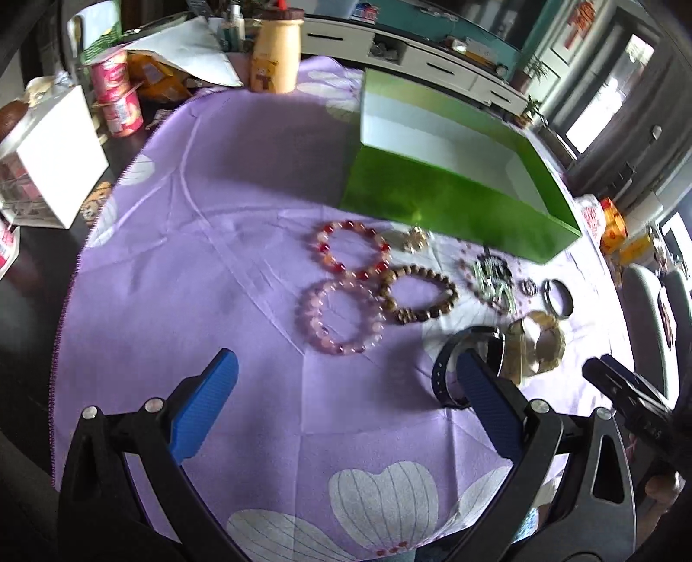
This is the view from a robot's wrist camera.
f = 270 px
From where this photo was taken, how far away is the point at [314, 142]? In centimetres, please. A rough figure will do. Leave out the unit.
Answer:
27
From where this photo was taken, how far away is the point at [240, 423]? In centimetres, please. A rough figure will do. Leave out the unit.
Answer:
14
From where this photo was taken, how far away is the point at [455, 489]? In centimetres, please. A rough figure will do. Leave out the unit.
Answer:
14
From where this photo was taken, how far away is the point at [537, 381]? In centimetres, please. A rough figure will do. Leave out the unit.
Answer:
20
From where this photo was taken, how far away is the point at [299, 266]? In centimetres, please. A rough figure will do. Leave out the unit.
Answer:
20
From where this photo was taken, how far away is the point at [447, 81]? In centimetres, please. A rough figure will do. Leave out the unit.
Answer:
149
